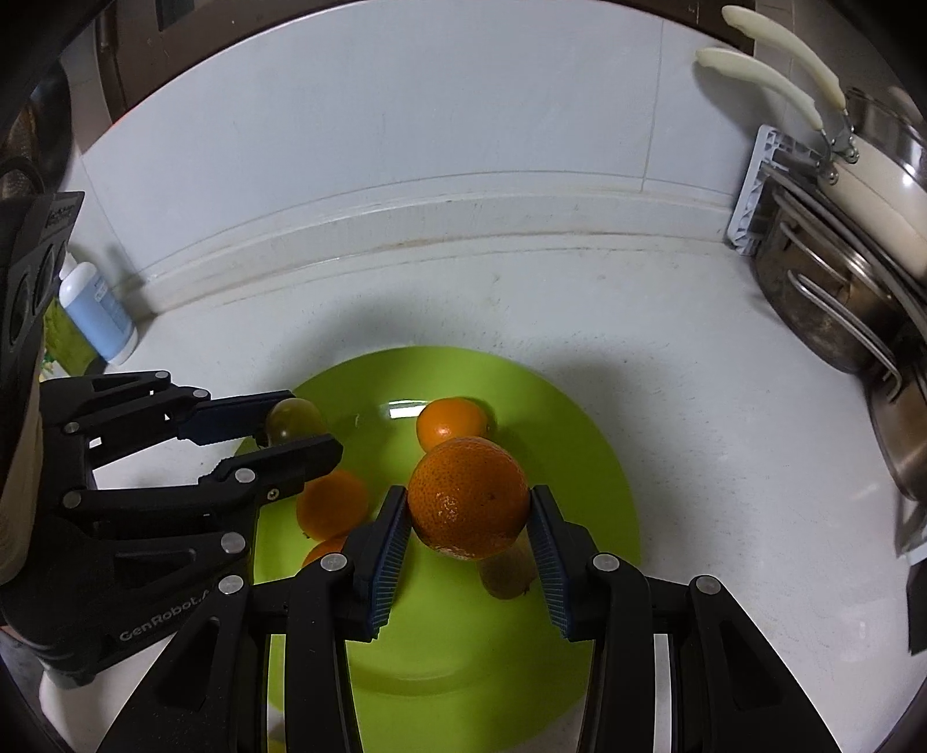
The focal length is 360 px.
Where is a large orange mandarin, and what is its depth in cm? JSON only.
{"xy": [468, 490], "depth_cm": 10.1}
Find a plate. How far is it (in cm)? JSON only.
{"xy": [464, 670], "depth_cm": 12.3}
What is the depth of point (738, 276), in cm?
28.6
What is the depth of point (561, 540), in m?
0.086
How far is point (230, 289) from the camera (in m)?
0.313
